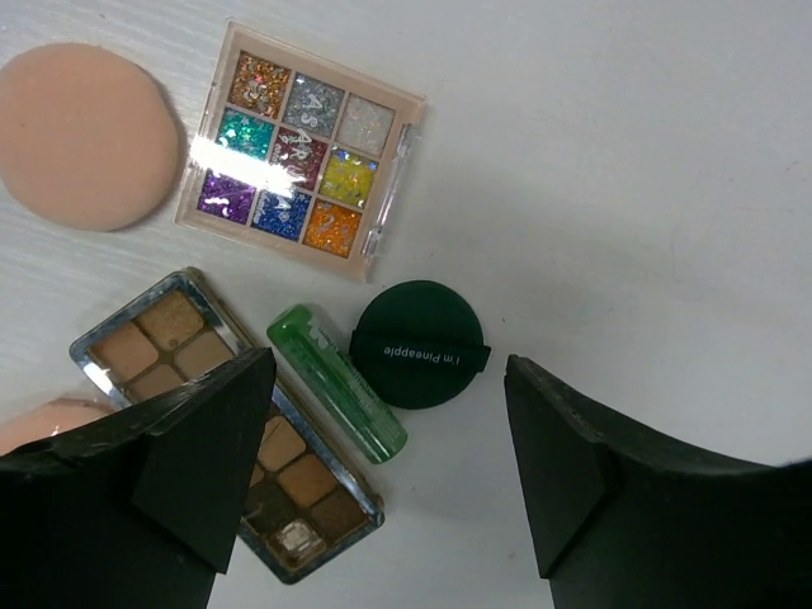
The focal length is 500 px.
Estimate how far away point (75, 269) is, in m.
0.178
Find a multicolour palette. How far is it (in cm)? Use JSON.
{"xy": [302, 142], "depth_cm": 17.5}
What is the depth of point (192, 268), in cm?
18.2
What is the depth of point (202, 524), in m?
0.101
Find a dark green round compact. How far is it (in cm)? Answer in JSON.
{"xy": [419, 348], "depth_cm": 19.3}
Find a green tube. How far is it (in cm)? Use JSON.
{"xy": [297, 333], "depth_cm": 17.8}
